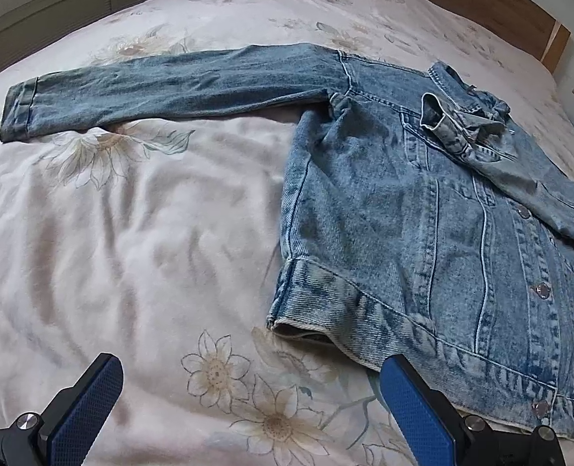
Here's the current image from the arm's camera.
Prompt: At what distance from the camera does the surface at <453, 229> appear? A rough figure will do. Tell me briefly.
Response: 0.22m.

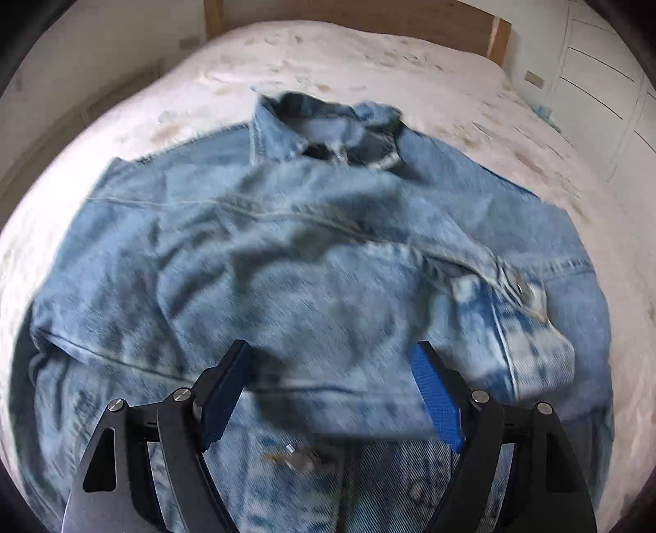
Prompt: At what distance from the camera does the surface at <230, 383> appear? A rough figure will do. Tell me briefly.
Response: 0.08m.

